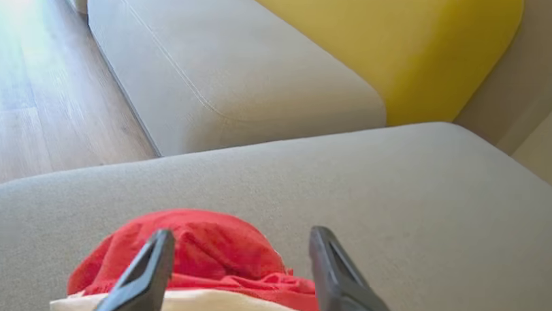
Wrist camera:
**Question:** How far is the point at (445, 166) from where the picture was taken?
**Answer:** 67.6cm.

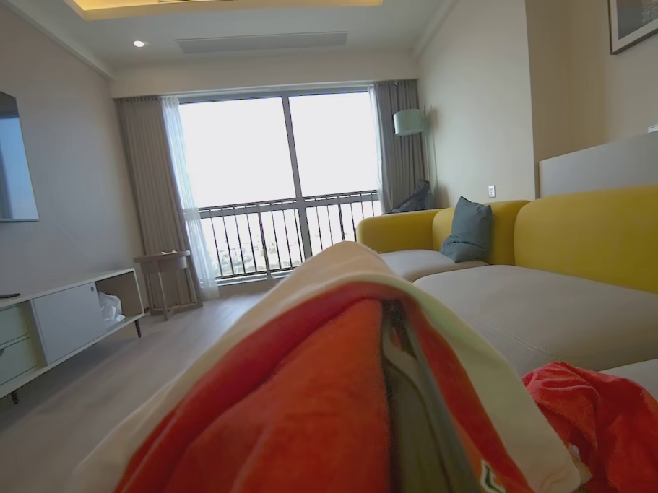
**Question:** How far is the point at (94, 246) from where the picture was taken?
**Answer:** 274.9cm.

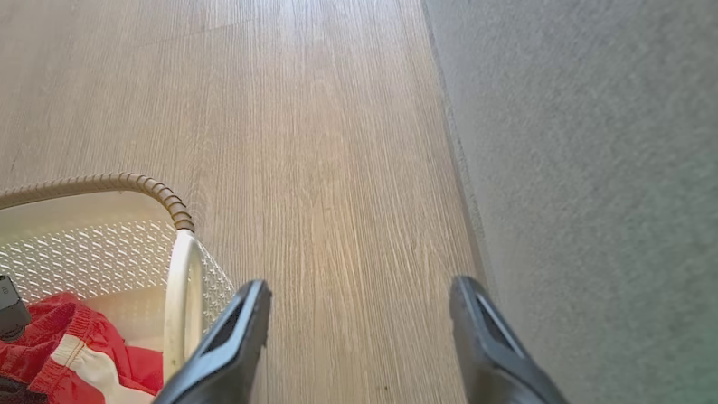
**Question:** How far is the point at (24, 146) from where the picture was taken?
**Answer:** 58.3cm.

